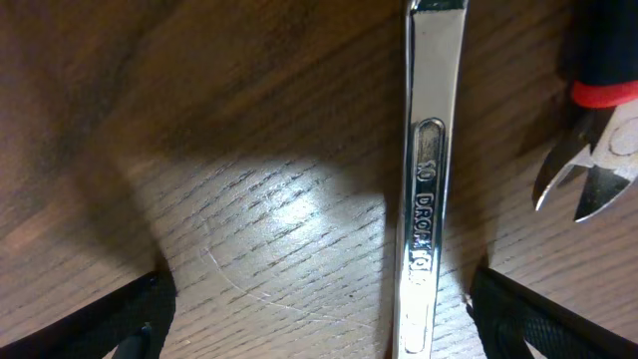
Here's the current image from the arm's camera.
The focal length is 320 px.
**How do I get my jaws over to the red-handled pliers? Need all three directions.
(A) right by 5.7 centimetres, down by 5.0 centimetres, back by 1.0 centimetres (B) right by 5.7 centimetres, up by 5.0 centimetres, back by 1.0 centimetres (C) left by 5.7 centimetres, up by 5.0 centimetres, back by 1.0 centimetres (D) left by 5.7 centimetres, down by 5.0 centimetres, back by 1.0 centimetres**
B

